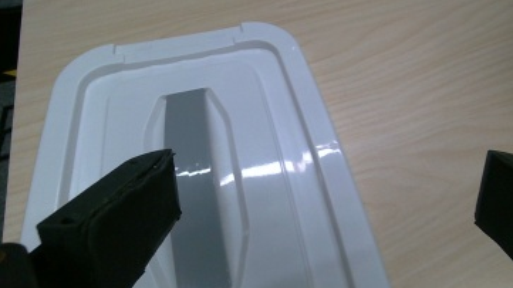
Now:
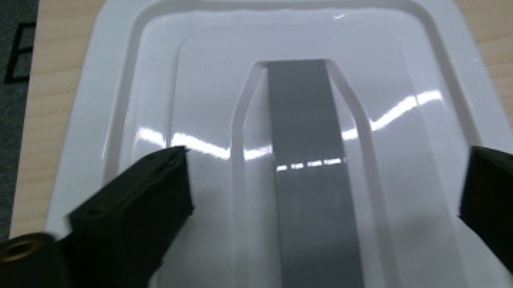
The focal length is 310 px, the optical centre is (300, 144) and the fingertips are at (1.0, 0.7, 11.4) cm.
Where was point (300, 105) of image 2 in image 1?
[184, 120]
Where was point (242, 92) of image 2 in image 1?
[149, 119]
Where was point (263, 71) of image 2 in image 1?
[164, 102]
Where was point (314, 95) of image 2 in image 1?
[194, 113]
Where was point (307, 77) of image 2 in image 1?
[192, 101]
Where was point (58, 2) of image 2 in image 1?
[30, 79]
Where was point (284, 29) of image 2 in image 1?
[180, 72]
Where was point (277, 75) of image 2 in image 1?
[172, 103]
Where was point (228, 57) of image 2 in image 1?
[141, 97]
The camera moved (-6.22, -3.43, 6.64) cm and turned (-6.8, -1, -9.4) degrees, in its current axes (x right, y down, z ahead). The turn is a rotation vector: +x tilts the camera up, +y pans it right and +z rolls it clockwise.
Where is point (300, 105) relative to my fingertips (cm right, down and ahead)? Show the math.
Match in image 1: (184, 120)
Lens distortion: small
Corrected for the turn = (184, 120) rotated by (6.8, 1, 9.4) degrees = (196, 64)
Disparity in x = 196 - 300 = -104 px
Pixels from centre = 196 - 300 = -104 px
Depth = (focal length * move right - pixels from centre * move ahead) / disparity = (310 * (-6.22) - (-104) * 6.64) / (-104) = (-1928.2 - (-690.56)) / (-104) = -1237.64 / (-104) = 11.9 cm
Right of the camera = (x - centre x) * depth / focal length = (300 - 300) * 11.9 / 310 = 0.0 cm
Down from the camera = (y - centre y) * depth / focal length = (105 - 144) * 11.9 / 310 = -1.5 cm
Offset = (right, down, depth) - fingertips = (0.0, -1.5, 11.9) - (1.0, 0.7, 11.4) = (-1.0, -2.2, 0.5) cm
Is that point where the fingertips would close? no
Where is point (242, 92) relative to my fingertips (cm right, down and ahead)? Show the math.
Match in image 1: (149, 119)
Lens distortion: small
Corrected for the turn = (149, 119) rotated by (6.8, 1, 9.4) degrees = (162, 58)
Disparity in x = 162 - 242 = -80 px
Pixels from centre = 162 - 300 = -138 px
Depth = (focal length * move right - pixels from centre * move ahead) / disparity = (310 * (-6.22) - (-138) * 6.64) / (-80) = (-1928.2 - (-916.32)) / (-80) = -1011.88 / (-80) = 12.6 cm
Right of the camera = (x - centre x) * depth / focal length = (242 - 300) * 12.6 / 310 = -2.4 cm
Down from the camera = (y - centre y) * depth / focal length = (92 - 144) * 12.6 / 310 = -2.1 cm
Offset = (right, down, depth) - fingertips = (-2.4, -2.1, 12.6) - (1.0, 0.7, 11.4) = (-3.4, -2.8, 1.2) cm
Is that point where the fingertips would close? no
